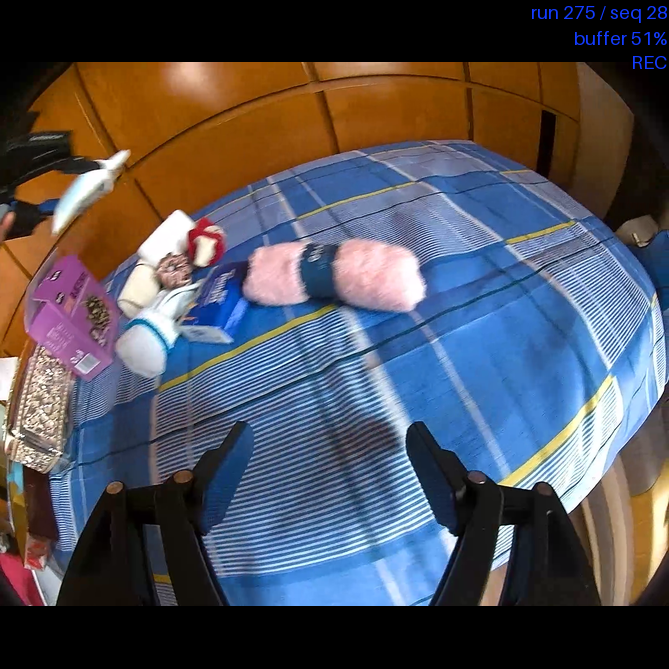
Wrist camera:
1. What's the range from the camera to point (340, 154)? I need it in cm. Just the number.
38.1
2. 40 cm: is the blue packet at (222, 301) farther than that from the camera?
No.
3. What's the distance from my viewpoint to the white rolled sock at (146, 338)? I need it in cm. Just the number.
17.5
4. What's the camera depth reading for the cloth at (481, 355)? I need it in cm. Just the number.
13.8
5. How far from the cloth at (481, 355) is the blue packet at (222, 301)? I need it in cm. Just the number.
18.5
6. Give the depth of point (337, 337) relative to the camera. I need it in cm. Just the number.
16.8
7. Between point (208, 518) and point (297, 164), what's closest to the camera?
point (208, 518)
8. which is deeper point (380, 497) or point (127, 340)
point (127, 340)
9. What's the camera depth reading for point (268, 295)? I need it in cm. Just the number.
18.1
